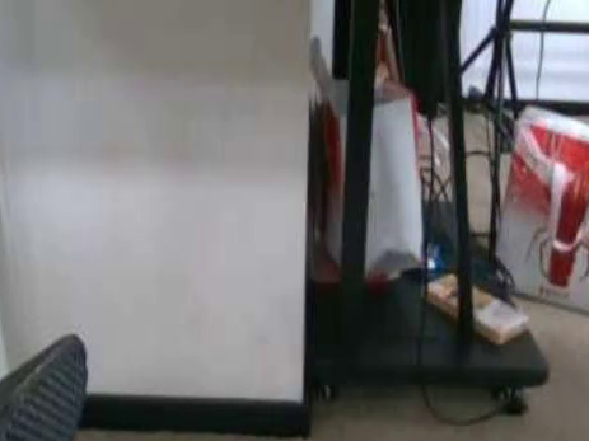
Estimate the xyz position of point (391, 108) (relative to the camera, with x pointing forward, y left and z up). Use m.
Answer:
(1.073, -0.165, 0.140)

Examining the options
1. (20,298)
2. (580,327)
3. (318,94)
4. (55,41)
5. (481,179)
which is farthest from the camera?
(481,179)

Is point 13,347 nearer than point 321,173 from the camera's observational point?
Yes

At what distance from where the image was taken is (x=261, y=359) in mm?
939

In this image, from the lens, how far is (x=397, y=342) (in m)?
1.06

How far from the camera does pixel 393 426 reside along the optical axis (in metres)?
1.00

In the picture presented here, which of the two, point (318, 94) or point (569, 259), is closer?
point (318, 94)

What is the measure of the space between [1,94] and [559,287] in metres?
1.11

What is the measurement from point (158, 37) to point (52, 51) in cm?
14.1

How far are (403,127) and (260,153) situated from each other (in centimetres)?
34.0

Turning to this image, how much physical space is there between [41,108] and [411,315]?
672 millimetres

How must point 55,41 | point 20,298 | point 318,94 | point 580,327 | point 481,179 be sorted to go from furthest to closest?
point 481,179
point 580,327
point 318,94
point 20,298
point 55,41

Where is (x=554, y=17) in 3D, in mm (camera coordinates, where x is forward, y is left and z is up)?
(2845, -1167, 679)

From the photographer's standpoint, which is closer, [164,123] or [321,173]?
[164,123]

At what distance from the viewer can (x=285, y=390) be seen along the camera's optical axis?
953mm

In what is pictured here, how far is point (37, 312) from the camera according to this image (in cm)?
91.6

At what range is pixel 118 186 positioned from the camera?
866mm

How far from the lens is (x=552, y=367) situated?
1.16m

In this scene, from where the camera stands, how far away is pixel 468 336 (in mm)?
1072

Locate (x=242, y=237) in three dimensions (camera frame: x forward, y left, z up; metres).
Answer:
(0.886, 0.074, -0.020)

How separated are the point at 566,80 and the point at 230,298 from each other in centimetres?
247.9

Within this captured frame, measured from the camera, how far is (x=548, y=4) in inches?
111.13

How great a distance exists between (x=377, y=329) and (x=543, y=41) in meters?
2.16
